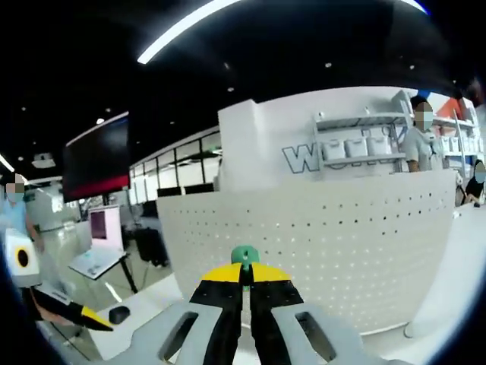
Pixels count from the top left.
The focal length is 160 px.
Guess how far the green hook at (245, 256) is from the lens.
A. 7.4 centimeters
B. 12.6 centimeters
B.
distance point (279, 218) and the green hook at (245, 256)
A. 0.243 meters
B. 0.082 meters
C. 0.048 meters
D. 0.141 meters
D.
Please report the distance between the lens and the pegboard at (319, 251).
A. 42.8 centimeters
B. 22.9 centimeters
B.
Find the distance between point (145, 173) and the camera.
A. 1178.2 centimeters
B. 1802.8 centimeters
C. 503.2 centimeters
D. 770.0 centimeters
C.
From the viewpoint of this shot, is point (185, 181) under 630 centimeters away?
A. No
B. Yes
B.
